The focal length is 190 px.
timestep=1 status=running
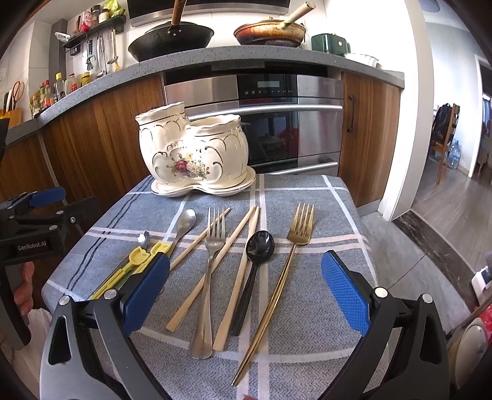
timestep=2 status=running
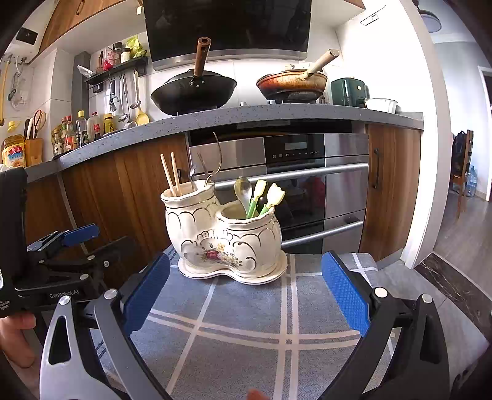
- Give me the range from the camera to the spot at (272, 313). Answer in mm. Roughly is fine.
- I'd say 220 mm.
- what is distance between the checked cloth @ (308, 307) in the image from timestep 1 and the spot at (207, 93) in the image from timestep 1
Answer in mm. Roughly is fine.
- That's roughly 522 mm.
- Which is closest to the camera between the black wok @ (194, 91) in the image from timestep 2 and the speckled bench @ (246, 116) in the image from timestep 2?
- Should be the speckled bench.
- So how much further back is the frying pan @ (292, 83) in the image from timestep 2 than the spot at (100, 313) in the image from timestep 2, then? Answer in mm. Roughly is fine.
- By about 562 mm.
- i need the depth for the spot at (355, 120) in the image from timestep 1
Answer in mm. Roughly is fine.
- 603 mm.
